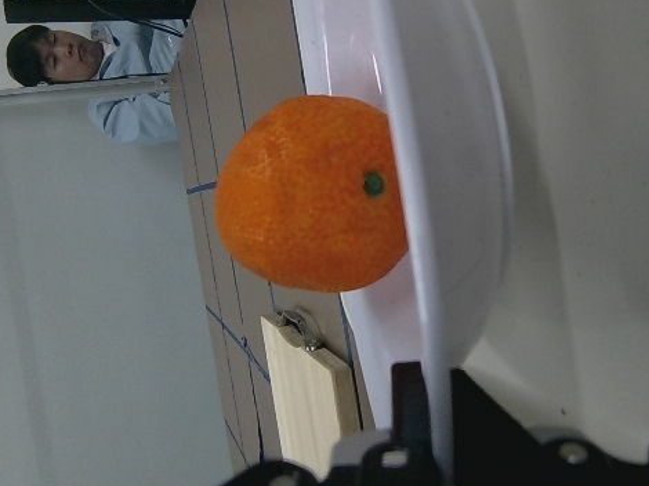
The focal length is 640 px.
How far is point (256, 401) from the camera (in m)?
0.863
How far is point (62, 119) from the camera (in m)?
2.084
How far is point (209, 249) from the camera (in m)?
1.088
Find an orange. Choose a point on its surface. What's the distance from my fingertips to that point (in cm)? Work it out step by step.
Where the fingertips would meet: pixel (436, 402), depth ≈ 16.0 cm
Orange: pixel (308, 199), depth ≈ 14.6 cm
Forward = object depth - fingertip depth = 14.6 - 16.0 = -1.4 cm
Right of the fingertips ≈ -3.0 cm
Down from the fingertips ≈ -5.1 cm
Straight-line distance = √(forward² + right² + down²) = √((-1.4)² + (-3.0)² + (-5.1)²) = 6.1 cm
